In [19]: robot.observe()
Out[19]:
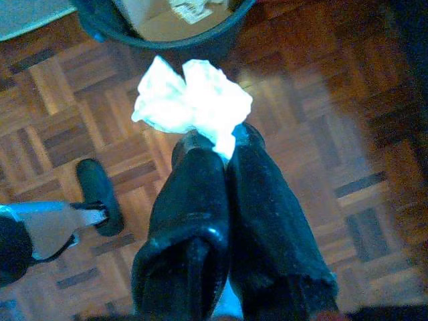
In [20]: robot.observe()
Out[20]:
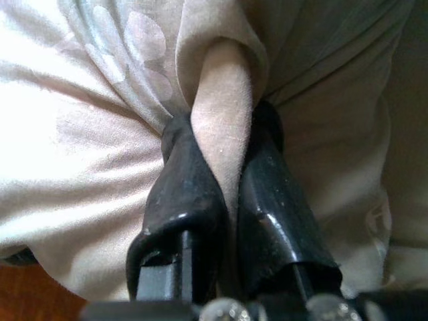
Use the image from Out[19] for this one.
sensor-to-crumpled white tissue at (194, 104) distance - 7.7 centimeters
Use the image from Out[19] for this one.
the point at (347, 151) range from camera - 62.6 centimeters
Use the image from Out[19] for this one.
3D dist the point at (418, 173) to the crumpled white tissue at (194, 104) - 74.1 centimeters
